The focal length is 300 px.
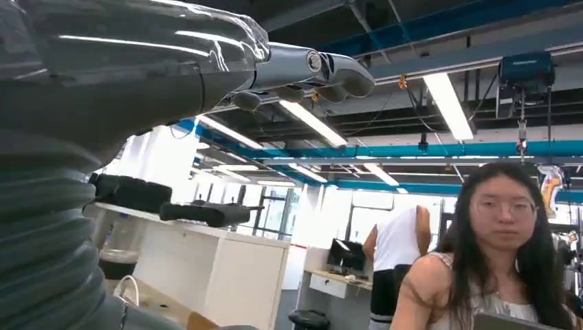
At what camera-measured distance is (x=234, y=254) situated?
616 mm

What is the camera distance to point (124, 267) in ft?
2.349

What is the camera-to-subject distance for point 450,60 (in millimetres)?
2353

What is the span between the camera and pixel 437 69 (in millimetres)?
2405

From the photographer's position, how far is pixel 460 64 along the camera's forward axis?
7.531ft

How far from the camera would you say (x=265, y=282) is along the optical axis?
68.1 centimetres

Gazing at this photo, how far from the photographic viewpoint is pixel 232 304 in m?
0.610

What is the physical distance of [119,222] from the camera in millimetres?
1168

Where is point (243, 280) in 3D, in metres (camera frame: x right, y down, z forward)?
(-0.115, 0.246, 0.634)

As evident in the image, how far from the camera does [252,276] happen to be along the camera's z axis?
654 mm

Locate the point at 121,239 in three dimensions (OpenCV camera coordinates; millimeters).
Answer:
(-704, 293, 1176)
